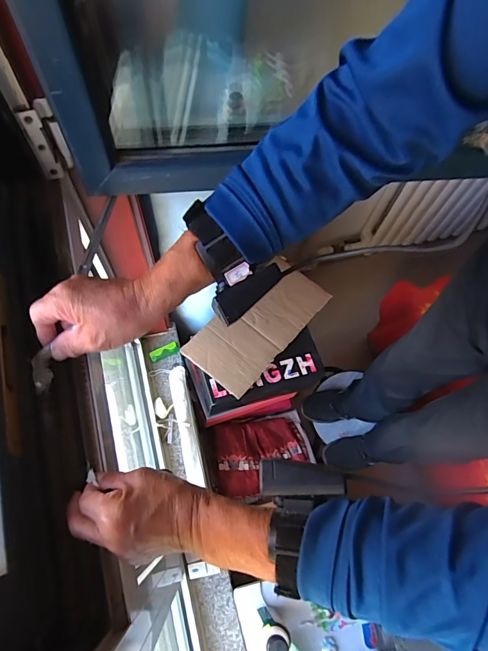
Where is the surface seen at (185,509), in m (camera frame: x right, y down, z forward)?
(-0.051, 0.160, 0.302)

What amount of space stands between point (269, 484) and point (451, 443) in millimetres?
539

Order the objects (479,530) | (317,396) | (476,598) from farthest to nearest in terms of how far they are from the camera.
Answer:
(317,396) → (479,530) → (476,598)

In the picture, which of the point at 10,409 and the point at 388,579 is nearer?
the point at 388,579

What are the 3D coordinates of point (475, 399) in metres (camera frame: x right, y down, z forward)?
(0.368, 0.130, 0.647)

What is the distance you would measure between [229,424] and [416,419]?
0.515 metres

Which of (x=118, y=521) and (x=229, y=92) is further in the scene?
(x=229, y=92)

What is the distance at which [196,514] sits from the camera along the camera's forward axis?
0.303 m

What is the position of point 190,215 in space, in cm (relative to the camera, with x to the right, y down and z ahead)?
(-5.0, -9.1, 35.6)

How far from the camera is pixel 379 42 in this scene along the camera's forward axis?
1.024ft

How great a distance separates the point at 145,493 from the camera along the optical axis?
0.308 m

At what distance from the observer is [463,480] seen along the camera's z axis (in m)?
1.207

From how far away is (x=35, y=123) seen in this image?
45.8cm

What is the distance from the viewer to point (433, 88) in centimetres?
27.5

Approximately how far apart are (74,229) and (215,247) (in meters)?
0.335

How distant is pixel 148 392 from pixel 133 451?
0.157m

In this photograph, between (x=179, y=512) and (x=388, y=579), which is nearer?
(x=388, y=579)

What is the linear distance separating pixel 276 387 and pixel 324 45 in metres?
0.844

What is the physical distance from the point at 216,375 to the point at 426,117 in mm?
694

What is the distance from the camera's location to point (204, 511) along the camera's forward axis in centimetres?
30.4

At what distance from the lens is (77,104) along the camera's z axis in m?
0.390

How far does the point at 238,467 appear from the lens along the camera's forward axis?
3.374 feet

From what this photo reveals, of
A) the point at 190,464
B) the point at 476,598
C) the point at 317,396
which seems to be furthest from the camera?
the point at 317,396
